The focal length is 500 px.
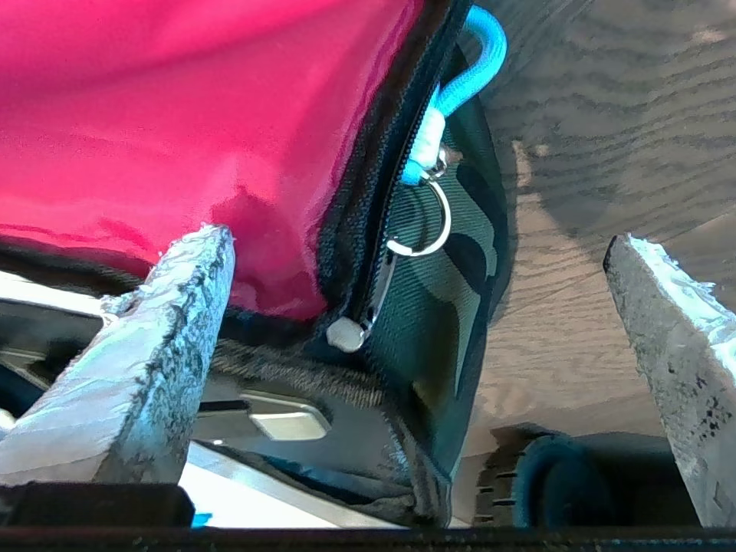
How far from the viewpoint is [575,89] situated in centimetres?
23.5

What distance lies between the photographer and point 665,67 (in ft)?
0.695

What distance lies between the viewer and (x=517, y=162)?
0.276 m

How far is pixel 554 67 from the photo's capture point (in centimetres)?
23.1

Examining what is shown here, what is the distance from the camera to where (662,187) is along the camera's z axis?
252mm

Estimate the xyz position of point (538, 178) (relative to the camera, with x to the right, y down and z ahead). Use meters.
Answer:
(0.096, -0.055, 0.278)

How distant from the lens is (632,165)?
0.820ft

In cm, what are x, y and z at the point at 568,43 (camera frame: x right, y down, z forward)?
(9.0, -10.5, 22.1)

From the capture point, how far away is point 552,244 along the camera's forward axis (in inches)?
12.11

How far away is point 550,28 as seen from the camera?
221mm

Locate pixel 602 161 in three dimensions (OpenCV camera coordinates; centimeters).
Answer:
(12.2, -6.0, 25.5)

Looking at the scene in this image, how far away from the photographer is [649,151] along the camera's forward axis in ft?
0.792
